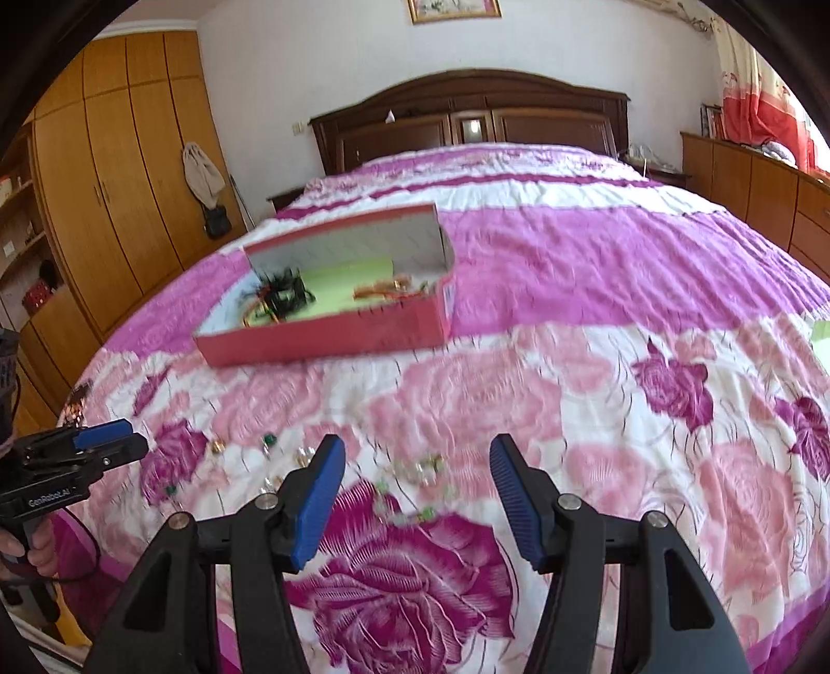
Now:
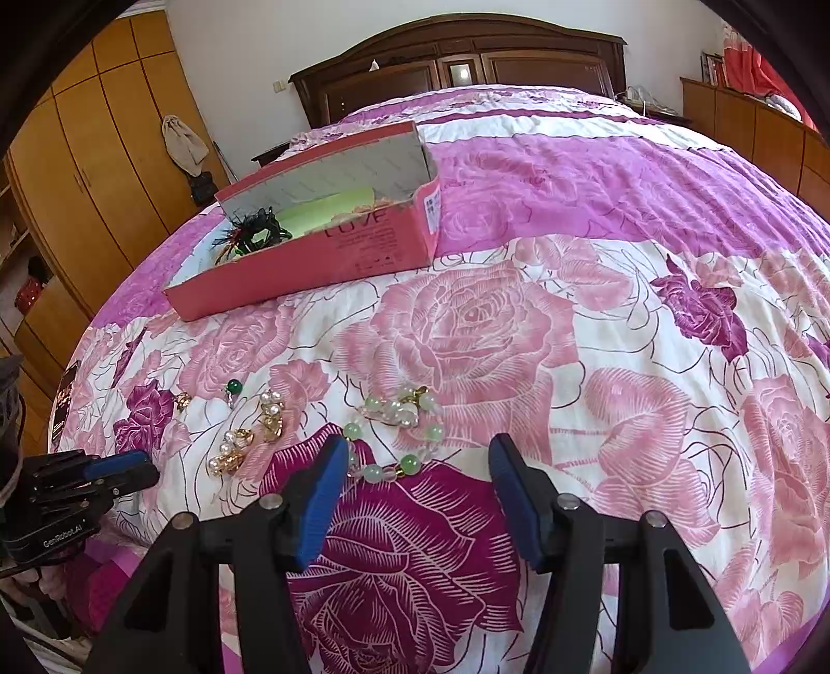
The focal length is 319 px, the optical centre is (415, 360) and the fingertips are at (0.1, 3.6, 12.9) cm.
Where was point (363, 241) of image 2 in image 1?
[389, 323]
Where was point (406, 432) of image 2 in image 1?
[426, 489]
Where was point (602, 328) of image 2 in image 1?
[583, 409]
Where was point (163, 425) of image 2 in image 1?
[195, 463]
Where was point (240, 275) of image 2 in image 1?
[273, 337]
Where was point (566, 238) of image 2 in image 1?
[562, 327]
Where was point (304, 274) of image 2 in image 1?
[333, 344]
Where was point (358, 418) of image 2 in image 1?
[386, 476]
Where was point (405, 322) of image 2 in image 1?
[425, 399]
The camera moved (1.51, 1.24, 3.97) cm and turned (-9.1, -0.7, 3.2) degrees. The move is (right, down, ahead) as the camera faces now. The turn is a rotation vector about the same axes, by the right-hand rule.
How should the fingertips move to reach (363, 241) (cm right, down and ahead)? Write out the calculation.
In image 1: (389, 323)
Lens distortion: too large to triangulate
Estimated depth ≈ 20.1 cm
Right of the camera ≈ -3.5 cm
Down from the camera ≈ -7.9 cm
From the fingertips = (right, down, depth) - fingertips = (-3.5, -7.9, 20.1) - (0.1, 3.6, 12.9) = (-3.6, -11.5, 7.2) cm
Between the fingers? no
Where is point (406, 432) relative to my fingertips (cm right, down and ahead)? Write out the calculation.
In image 1: (426, 489)
Lens distortion: small
Without the rotation = (426, 489) rotated by (9.1, 0.7, -3.2) degrees = (435, 432)
Disparity in x = 435 - 406 = 29 px
Pixels from centre = 435 - 415 = 20 px
Depth = (focal length * move right - pixels from centre * move ahead) / disparity = (319 * 1.51 - 20 * 3.97) / 29 = (481.69 - 79.4) / 29 = 402.29 / 29 = 13.9 cm
Right of the camera = (x - centre x) * depth / focal length = (406 - 415) * 13.9 / 319 = -0.4 cm
Down from the camera = (y - centre y) * depth / focal length = (432 - 360) * 13.9 / 319 = 3.1 cm
From the fingertips = (right, down, depth) - fingertips = (-0.4, 3.1, 13.9) - (0.1, 3.6, 12.9) = (-0.5, -0.5, 1.0) cm
Between the fingers? maybe
